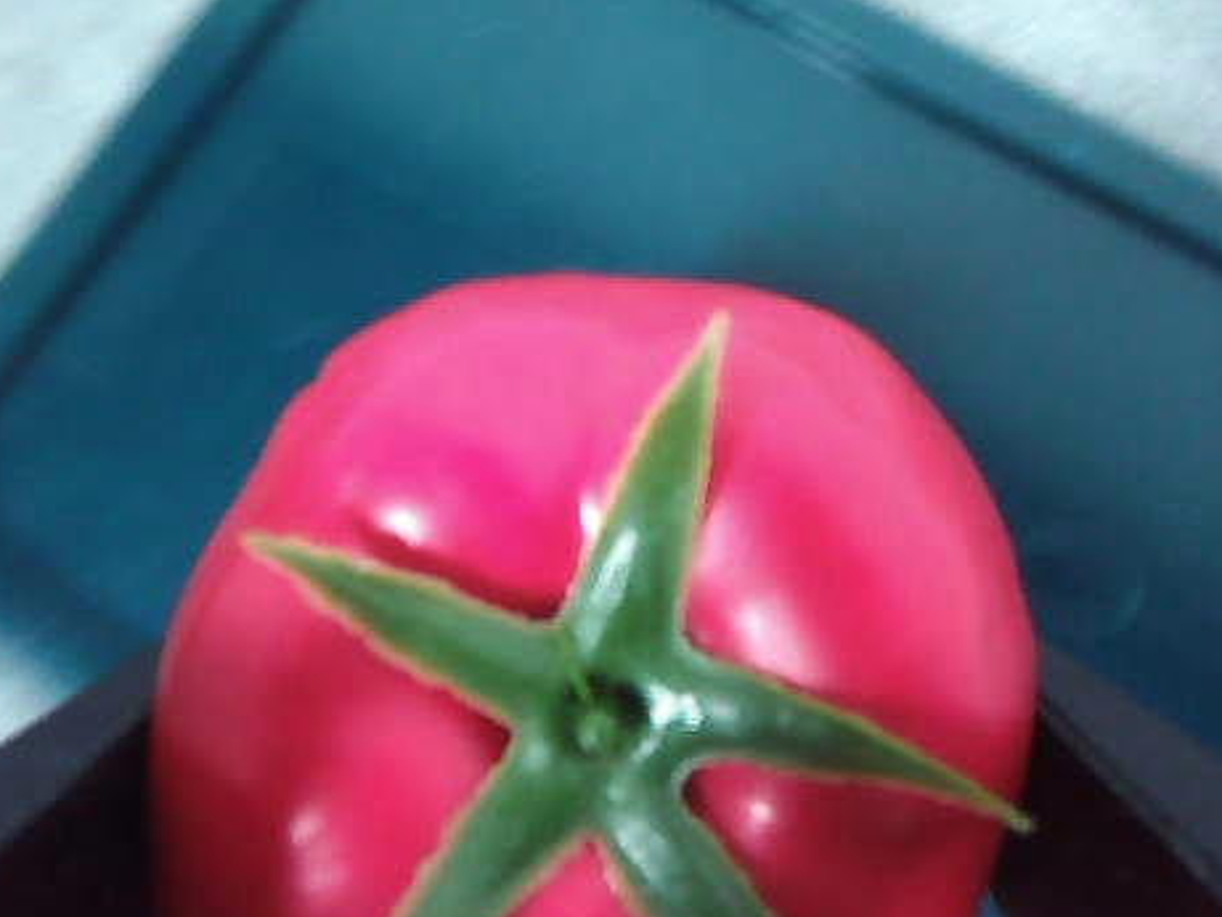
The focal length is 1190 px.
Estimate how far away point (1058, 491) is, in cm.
17.1
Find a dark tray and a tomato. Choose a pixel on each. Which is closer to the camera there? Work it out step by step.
Dark tray: at (491, 62), depth ≈ 19.7 cm
Tomato: at (603, 658), depth ≈ 8.8 cm
Depths: 8.8 < 19.7
Answer: tomato
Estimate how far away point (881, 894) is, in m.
0.091
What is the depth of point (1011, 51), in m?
0.190
